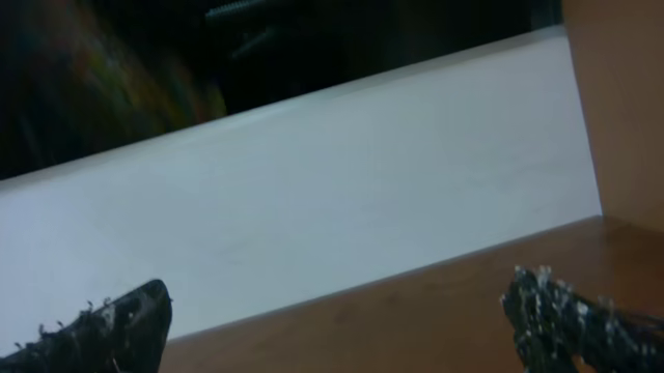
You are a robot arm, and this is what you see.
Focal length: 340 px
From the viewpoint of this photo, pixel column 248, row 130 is 59.4 cm away.
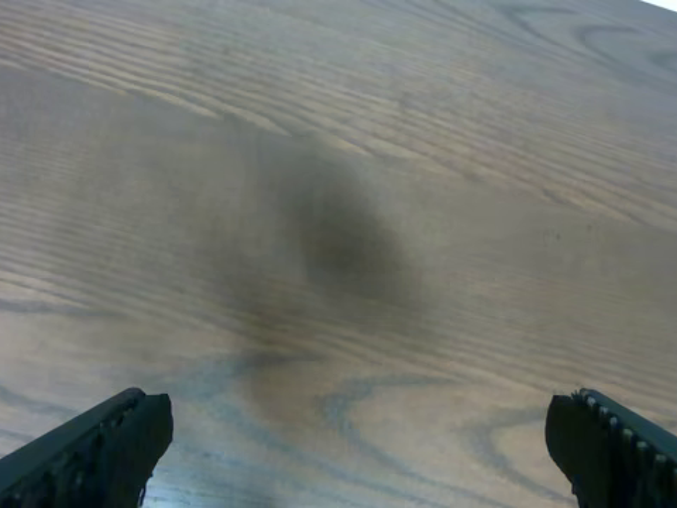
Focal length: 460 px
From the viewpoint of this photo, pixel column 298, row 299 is 34.7 cm away.
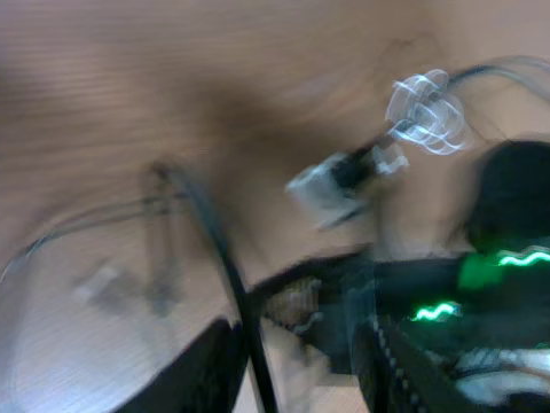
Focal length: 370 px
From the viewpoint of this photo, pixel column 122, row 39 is 35.5 cm away.
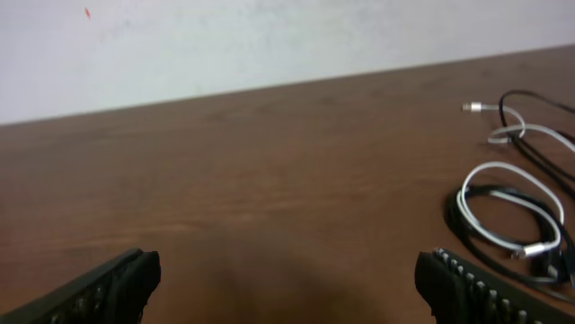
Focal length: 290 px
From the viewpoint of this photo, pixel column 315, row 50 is 55.4 cm away.
